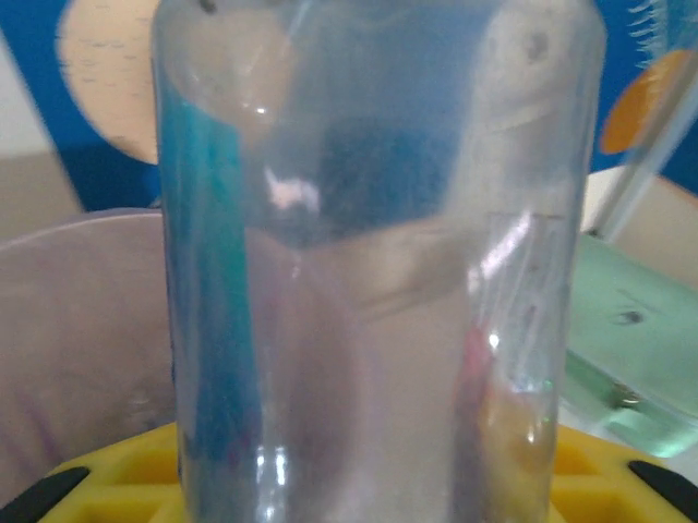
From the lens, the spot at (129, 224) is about 0.292 metres away.
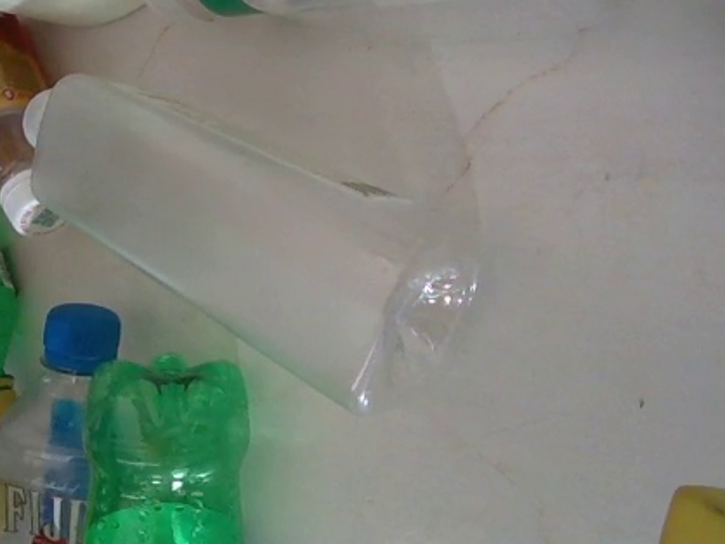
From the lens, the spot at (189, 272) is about 0.215 metres away.
